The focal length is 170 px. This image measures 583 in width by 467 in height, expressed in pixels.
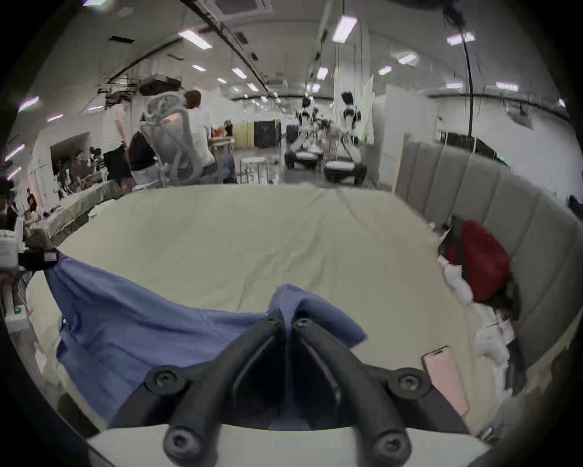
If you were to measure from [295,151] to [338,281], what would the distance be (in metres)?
3.500

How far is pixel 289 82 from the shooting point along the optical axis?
207.11 inches

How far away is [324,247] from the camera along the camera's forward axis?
47.1cm

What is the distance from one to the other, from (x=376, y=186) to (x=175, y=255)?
9.954ft

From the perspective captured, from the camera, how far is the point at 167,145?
3.057 ft

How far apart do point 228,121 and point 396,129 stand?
20.118 ft

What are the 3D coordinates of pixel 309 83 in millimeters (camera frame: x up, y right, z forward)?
(6027, 709, 5194)

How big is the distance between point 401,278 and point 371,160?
10.322ft

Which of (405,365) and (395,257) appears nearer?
(405,365)

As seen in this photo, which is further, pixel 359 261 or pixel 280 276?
pixel 359 261

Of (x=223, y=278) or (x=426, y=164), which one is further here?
(x=426, y=164)

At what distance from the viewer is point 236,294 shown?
0.330 metres

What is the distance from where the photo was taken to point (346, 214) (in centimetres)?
65.4

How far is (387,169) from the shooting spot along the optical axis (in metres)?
2.500

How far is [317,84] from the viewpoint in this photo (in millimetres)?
5163

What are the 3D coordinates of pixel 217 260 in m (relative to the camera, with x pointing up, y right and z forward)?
(-0.068, -0.189, 0.412)

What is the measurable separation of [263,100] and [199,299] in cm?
764.3

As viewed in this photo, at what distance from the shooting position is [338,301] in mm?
324

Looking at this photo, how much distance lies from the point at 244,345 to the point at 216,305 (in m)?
0.282

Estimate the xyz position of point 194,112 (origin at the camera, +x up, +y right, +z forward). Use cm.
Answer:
(89.8, -72.3, 94.4)

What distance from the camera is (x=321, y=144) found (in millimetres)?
3438

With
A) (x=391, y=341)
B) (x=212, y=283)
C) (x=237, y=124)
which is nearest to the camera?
(x=391, y=341)

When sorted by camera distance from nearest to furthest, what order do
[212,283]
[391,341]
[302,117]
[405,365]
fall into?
[405,365] < [391,341] < [212,283] < [302,117]
